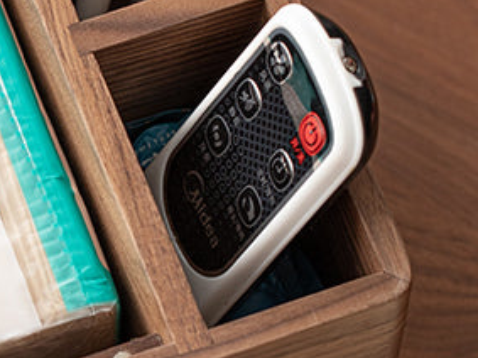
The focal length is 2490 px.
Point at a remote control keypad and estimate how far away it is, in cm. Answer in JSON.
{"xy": [245, 157], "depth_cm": 73.2}
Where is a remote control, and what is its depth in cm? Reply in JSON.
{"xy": [264, 152], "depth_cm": 72.4}
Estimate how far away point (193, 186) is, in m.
0.758
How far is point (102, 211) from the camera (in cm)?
74.6
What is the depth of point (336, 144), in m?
0.697
